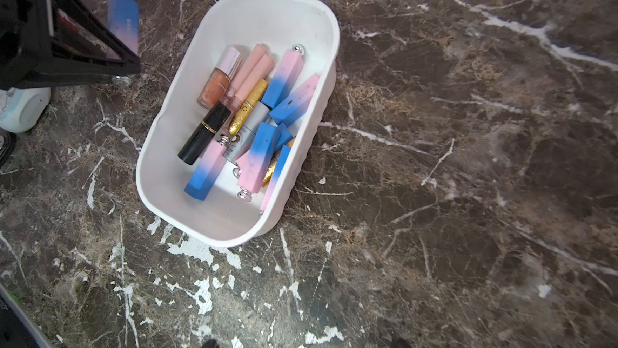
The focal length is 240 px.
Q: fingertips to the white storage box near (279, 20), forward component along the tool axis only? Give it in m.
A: 0.266 m.
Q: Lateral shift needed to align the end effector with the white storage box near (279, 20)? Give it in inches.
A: 1.2 in left.
